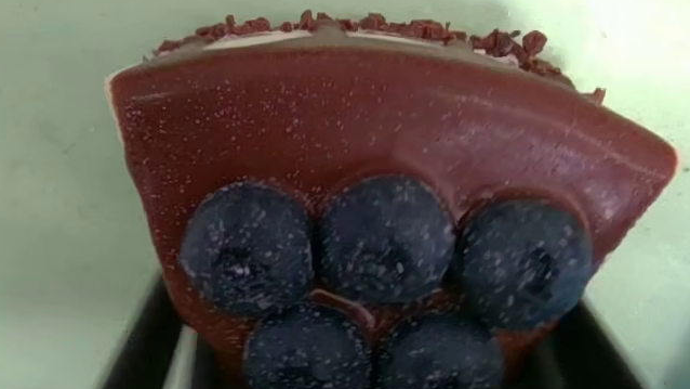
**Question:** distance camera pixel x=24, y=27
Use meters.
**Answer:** It's about 0.124 m away.

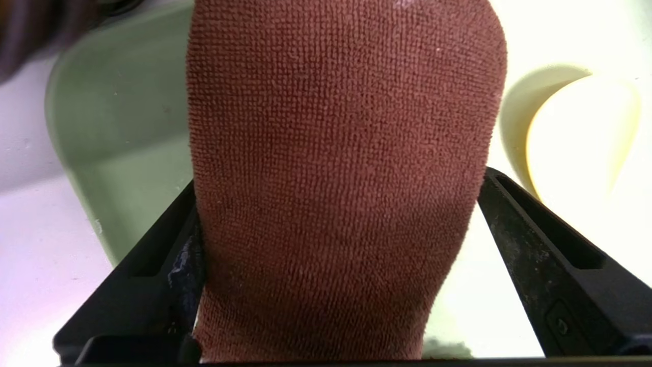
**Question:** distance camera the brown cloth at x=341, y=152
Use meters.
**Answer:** It's about 0.072 m away.

